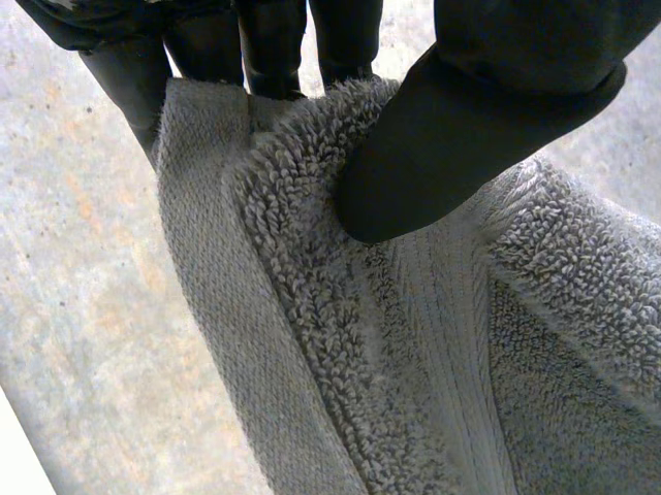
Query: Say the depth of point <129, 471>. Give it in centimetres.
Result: 63.4 cm
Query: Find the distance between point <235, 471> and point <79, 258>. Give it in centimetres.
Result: 43.2 cm
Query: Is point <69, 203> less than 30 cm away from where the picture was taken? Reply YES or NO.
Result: NO
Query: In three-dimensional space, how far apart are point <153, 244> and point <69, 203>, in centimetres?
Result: 14.7 cm
